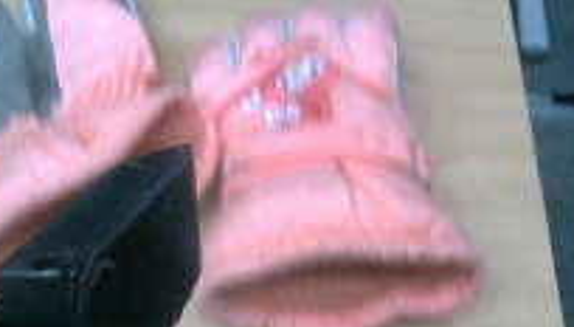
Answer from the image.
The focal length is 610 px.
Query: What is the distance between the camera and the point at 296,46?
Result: 27.4 cm
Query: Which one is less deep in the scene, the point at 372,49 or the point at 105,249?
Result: the point at 105,249
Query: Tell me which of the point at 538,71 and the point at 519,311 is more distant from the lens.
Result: the point at 538,71
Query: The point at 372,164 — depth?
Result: 21.4 cm
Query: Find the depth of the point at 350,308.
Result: 21.8 cm
